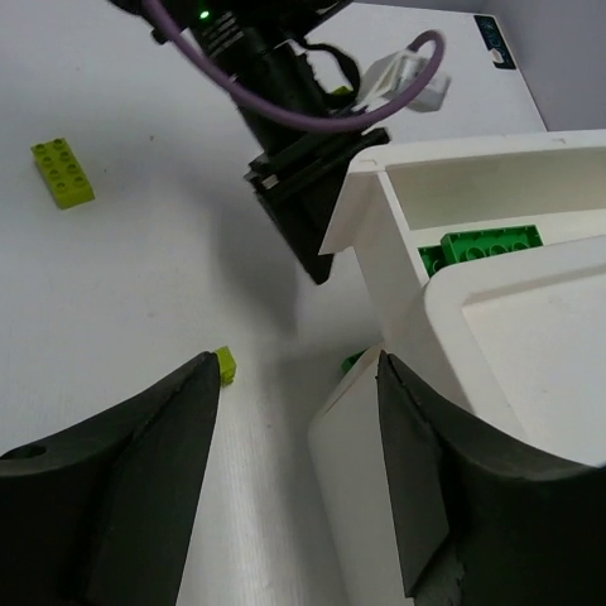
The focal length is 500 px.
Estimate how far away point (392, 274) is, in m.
0.243
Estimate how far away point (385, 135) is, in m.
0.342
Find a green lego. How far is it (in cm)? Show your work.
Location: (61, 171)
Endpoints: (45, 181), (78, 165)
Size in pixels = sqrt((78 - 45)^2 + (181 - 165)^2) = 37 px
Real size ≈ 3.2 cm
Depth = focal length * real size / size in pixels = 500 * 3.2 / 37 = 43.2 cm
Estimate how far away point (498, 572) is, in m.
0.060
